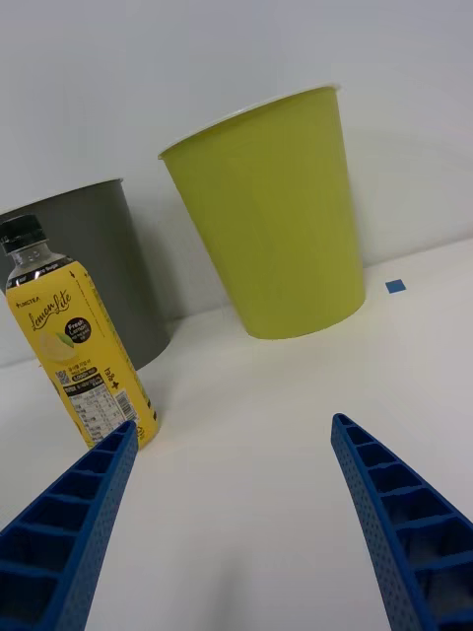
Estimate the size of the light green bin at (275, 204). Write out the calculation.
Physical size ≈ 23.5 cm
Opposite edges: (243, 112), (338, 321)
Size in pixels = √((338 - 243)² + (321 - 112)²) = 230 px
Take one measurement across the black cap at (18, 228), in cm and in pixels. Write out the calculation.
Physical size ≈ 2.1 cm
Opposite edges: (15, 218), (25, 246)
Size in pixels = √((25 - 15)² + (246 - 218)²) = 30 px
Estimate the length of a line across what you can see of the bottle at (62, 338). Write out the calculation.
Physical size ≈ 5.9 cm
Opposite edges: (36, 352), (108, 316)
Size in pixels = √((108 - 36)² + (352 - 316)²) = 80 px
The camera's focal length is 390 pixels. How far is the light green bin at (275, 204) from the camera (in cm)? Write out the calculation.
Distance from the camera = focal length × physical size / size in pixels = 390 × 23.5 / 230 = 39.8 cm
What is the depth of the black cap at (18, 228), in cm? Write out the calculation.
Distance from the camera = focal length × physical size / size in pixels = 390 × 2.1 / 30 = 27.3 cm
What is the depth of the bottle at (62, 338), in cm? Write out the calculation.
Distance from the camera = focal length × physical size / size in pixels = 390 × 5.9 / 80 = 28.8 cm
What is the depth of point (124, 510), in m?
0.272
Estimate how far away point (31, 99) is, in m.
0.534
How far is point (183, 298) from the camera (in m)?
0.640
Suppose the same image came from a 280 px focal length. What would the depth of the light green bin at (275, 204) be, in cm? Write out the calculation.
Distance from the camera = focal length × physical size / size in pixels = 280 × 23.5 / 230 = 28.6 cm
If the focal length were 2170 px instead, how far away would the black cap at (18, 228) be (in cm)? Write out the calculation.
Distance from the camera = focal length × physical size / size in pixels = 2170 × 2.1 / 30 = 151.9 cm
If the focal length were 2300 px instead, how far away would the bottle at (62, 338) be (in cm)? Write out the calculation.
Distance from the camera = focal length × physical size / size in pixels = 2300 × 5.9 / 80 = 169.6 cm
